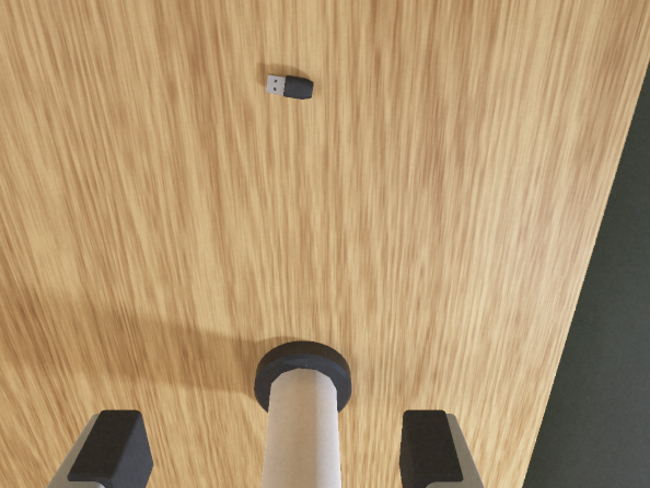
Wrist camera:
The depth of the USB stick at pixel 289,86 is 33.8 centimeters.
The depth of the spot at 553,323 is 45.9 centimeters.
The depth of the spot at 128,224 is 40.0 centimeters.
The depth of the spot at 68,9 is 32.1 centimeters.
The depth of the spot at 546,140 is 37.2 centimeters.
